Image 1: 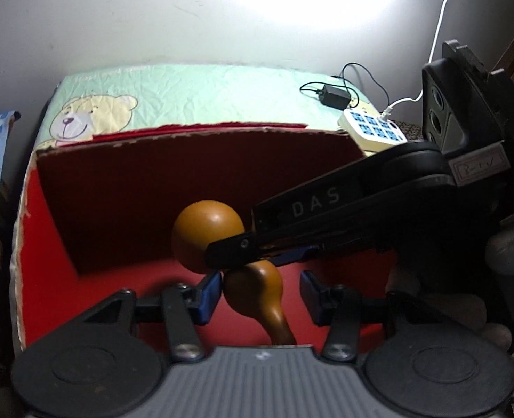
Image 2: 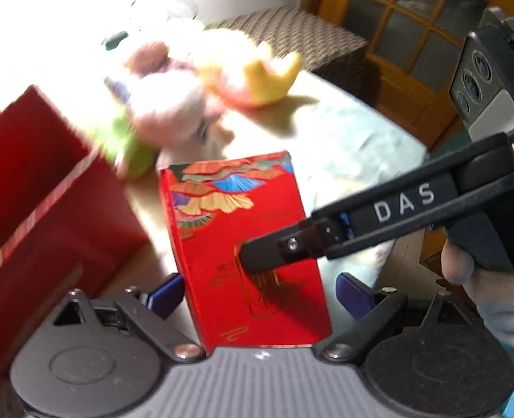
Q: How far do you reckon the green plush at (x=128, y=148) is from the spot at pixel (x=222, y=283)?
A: 6.7 inches
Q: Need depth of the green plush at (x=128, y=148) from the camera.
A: 8.9 inches
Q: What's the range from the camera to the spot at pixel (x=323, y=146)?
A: 13.2 inches
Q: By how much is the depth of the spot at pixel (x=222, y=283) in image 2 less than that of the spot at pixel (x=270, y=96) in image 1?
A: 14.4 inches
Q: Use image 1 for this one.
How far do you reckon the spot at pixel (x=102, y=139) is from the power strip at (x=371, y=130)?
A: 19.2 inches
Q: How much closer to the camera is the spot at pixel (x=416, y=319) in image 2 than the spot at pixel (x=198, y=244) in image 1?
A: 3.3 inches
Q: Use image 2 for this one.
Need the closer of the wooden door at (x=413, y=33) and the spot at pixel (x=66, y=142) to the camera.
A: The spot at pixel (x=66, y=142)
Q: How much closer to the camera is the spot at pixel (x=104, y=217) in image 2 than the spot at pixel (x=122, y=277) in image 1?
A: 2.5 inches
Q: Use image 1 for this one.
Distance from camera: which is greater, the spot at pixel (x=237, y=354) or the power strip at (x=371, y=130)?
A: The power strip at (x=371, y=130)
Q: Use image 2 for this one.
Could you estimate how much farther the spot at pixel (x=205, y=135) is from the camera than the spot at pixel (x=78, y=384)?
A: 8.3 inches
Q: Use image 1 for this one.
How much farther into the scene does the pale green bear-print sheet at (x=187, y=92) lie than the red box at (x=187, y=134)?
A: 9.7 inches
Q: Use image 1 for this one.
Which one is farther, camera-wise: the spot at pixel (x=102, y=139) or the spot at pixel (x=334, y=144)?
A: The spot at pixel (x=334, y=144)
